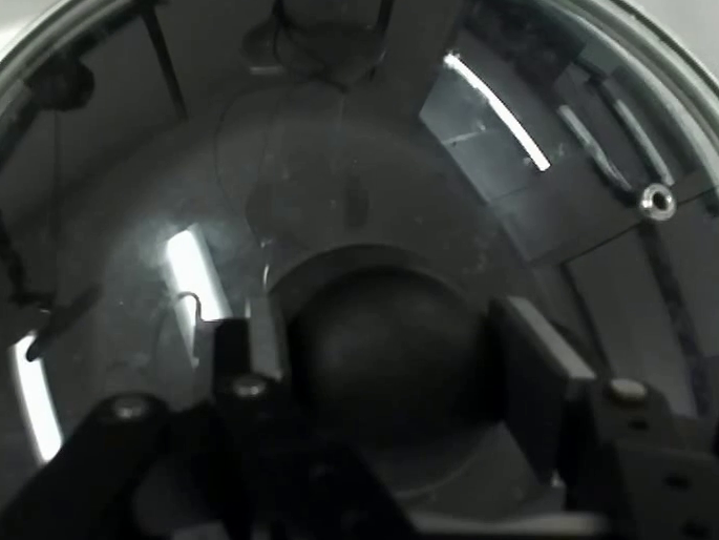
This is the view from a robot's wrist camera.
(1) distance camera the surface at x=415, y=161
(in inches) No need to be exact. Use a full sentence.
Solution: The distance from the camera to the surface at x=415, y=161 is 8 in.
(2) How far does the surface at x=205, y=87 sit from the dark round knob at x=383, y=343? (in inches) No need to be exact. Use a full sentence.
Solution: The Euclidean distance from the dark round knob at x=383, y=343 to the surface at x=205, y=87 measures 4 in.
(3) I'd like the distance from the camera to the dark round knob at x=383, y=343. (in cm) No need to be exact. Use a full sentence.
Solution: The depth of the dark round knob at x=383, y=343 is 15 cm.
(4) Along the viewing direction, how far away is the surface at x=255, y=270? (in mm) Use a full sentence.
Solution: The camera sees the surface at x=255, y=270 at a depth of 192 mm.
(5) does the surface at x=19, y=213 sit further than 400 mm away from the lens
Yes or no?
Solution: no
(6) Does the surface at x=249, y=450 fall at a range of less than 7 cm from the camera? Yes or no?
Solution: no
